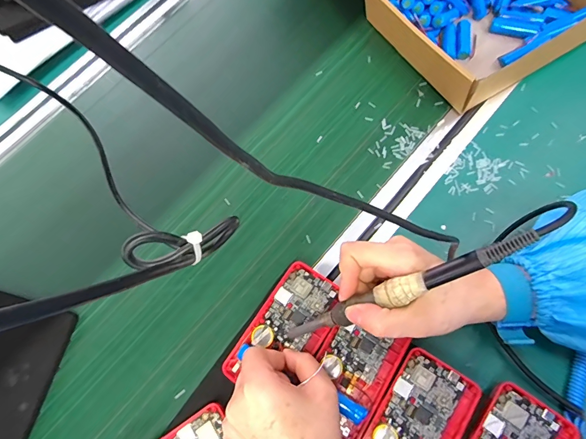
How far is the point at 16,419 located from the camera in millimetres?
347

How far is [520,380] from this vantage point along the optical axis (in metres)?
0.31

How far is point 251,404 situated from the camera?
247mm

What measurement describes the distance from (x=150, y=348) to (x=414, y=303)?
0.27 m

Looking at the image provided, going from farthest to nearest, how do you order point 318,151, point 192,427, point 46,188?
point 46,188 > point 318,151 > point 192,427

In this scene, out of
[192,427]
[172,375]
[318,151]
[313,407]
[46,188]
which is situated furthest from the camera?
[46,188]

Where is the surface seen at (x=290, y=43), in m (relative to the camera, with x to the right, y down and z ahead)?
(-0.004, -0.272, 0.554)

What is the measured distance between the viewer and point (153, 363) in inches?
14.32

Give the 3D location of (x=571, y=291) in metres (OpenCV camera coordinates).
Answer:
(0.202, 0.052, 0.260)

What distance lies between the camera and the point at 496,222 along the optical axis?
0.36 meters

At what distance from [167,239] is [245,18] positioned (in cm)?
46.7

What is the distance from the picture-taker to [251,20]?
1.766 feet

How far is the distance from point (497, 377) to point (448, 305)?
12.0 cm

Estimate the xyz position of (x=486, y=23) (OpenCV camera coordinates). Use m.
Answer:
(0.240, -0.244, 0.445)

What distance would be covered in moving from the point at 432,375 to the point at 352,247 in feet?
0.44

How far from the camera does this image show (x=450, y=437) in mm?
288

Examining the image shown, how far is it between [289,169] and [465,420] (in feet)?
0.95

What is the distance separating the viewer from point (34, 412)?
1.157ft

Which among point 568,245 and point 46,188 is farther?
point 46,188

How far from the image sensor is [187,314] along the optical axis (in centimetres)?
37.7

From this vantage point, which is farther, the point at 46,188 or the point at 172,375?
the point at 46,188

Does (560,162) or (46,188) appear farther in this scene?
(46,188)

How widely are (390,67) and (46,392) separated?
52.7 cm
